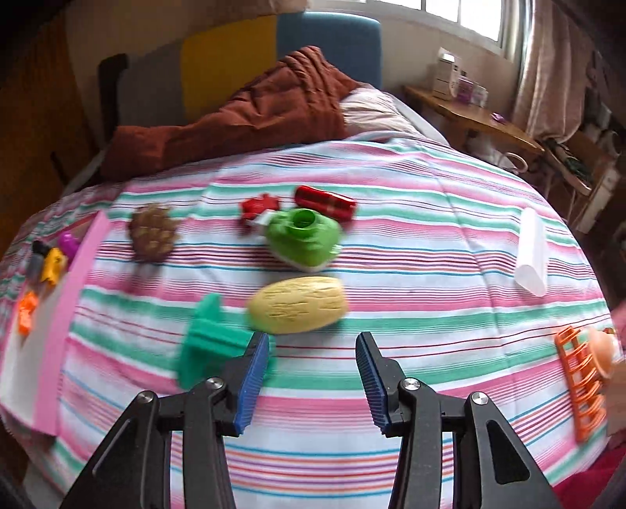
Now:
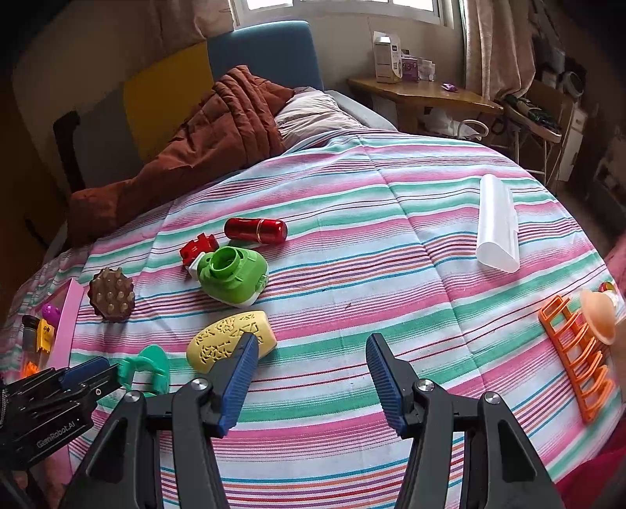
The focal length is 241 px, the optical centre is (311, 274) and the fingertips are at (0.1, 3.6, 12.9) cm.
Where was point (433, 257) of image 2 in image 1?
[481, 267]
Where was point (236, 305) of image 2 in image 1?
[304, 268]
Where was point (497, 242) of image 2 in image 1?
[534, 267]
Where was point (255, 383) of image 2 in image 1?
[318, 350]
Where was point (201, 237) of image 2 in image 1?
[265, 197]
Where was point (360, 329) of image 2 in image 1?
[420, 315]
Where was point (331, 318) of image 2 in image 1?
[396, 299]
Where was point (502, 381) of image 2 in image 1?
[525, 383]
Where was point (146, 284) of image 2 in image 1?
[191, 231]
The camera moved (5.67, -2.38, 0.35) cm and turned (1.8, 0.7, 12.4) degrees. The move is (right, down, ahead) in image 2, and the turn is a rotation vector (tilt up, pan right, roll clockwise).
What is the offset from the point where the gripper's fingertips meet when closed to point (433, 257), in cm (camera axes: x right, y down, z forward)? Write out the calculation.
In image 1: (481, 267)
Lens distortion: too large to triangulate
Estimated depth: about 21.1 cm
Right of the camera: about 11.8 cm
Down from the camera: about -1.6 cm
From the fingertips = (right, down, depth) - fingertips = (11.8, -1.6, 21.1) - (0.1, 3.6, 12.9) = (11.7, -5.2, 8.2) cm
Between the fingers? no
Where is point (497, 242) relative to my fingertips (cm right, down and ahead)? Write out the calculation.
In image 1: (534, 267)
Lens distortion: too large to triangulate
Estimated depth: about 17.8 cm
Right of the camera: about 17.8 cm
Down from the camera: about -3.0 cm
From the fingertips = (right, down, depth) - fingertips = (17.8, -3.0, 17.8) - (0.1, 3.6, 12.9) = (17.7, -6.6, 4.9) cm
Between the fingers? no
